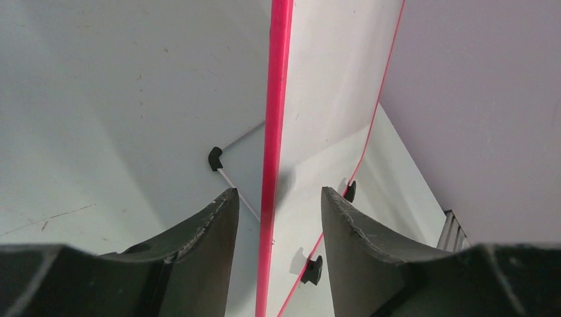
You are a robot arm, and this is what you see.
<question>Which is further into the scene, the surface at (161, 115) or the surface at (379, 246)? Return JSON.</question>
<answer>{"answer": "surface at (161, 115)"}</answer>
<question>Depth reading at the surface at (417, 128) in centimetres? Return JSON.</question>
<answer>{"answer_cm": 76.7}</answer>
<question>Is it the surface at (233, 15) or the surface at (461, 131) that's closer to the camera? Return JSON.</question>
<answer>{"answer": "surface at (233, 15)"}</answer>
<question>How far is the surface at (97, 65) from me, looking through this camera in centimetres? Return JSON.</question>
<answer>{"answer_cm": 25.5}</answer>
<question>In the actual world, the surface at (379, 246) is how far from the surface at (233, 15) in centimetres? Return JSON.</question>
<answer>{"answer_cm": 46.9}</answer>
